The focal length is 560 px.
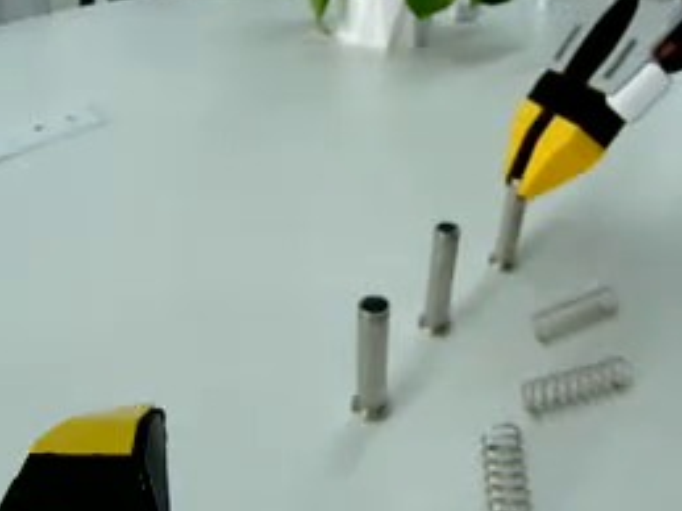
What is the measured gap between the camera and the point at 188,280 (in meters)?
0.300

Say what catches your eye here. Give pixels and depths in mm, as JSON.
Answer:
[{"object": "pins", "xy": [443, 277], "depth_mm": 252}]

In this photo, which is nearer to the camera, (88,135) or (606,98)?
(606,98)

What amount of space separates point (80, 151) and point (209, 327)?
24.6 centimetres

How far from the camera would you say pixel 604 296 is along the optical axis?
27.7cm

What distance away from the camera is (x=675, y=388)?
232 millimetres

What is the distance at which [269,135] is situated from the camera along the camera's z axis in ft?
1.519

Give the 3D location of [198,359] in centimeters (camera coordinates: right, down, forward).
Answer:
(-6.8, 4.9, 25.3)

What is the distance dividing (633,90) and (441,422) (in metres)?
0.178

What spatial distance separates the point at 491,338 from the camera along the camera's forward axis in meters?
0.268

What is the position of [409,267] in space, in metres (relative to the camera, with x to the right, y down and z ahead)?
(0.039, 0.007, 0.318)

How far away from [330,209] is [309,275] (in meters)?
0.072

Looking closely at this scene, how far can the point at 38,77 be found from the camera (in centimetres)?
57.7

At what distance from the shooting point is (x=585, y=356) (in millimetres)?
256

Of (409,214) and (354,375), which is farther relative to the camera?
(409,214)

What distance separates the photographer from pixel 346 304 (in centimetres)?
29.0

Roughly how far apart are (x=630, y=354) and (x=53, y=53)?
2.466 ft

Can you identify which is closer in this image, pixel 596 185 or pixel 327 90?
pixel 596 185
